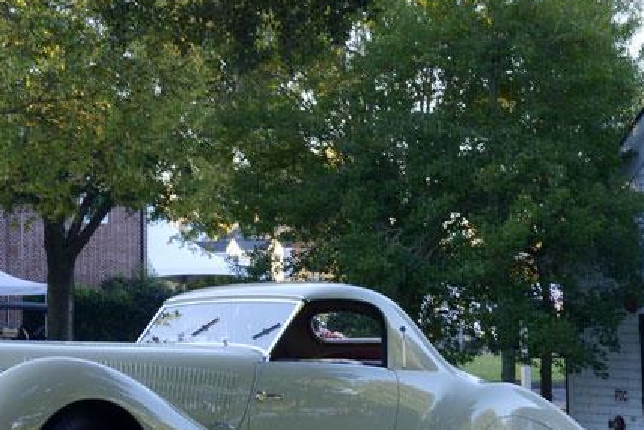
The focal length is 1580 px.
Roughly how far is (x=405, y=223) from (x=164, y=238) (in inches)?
1494

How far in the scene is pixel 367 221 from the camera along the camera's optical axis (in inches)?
822

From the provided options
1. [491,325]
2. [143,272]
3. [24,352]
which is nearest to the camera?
[24,352]

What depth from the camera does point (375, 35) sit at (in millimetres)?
21370

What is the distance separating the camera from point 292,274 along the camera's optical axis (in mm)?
22078

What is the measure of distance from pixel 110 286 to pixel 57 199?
74.7 ft

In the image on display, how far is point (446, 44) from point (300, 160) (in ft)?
8.35

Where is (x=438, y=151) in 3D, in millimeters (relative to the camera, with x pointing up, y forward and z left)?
(853, 21134, -1548)

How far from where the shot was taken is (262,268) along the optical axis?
22.5 metres

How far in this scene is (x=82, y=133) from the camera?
24129 millimetres

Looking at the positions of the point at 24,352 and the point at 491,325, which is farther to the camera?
the point at 491,325

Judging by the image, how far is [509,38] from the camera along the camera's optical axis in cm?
2156

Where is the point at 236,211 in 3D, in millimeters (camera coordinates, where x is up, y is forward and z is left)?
(53, 21966, 1182)

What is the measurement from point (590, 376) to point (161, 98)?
7.75 meters

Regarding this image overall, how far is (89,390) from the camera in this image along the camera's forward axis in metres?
9.34

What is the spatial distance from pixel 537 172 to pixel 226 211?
4562mm

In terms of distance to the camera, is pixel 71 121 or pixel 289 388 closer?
pixel 289 388

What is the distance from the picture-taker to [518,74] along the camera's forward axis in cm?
2168

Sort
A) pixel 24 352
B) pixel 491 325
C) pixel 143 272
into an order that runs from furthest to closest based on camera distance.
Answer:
pixel 143 272 → pixel 491 325 → pixel 24 352

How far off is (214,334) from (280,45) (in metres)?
2.16

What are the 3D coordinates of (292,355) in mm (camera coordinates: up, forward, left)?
(-987, 11169, 208)

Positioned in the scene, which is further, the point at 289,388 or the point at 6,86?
the point at 6,86

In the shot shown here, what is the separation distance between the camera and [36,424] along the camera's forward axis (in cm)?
910
